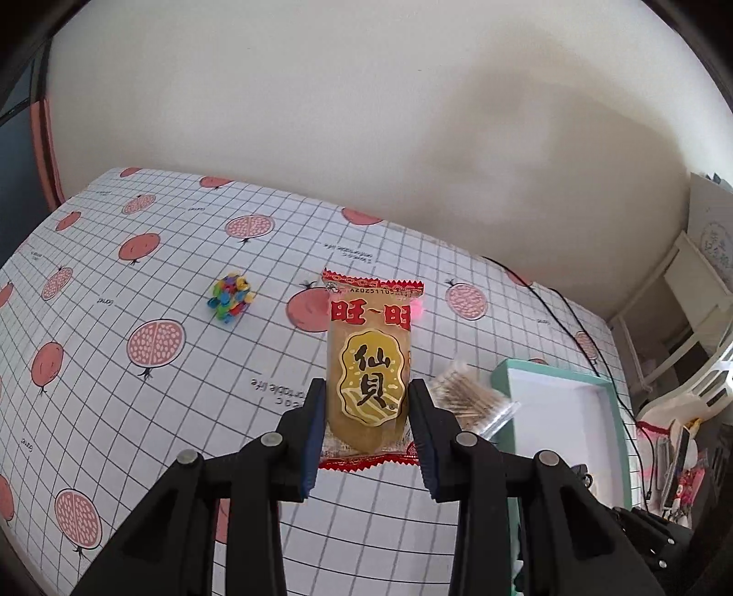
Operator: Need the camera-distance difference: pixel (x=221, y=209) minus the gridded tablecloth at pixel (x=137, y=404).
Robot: approx. 20.0 cm
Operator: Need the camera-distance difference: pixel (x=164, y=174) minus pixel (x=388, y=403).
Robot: approx. 32.8 cm
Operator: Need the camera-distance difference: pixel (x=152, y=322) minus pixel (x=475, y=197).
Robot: approx. -20.6 cm
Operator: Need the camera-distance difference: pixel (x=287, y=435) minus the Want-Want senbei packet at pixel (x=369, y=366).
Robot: approx. -3.8 cm
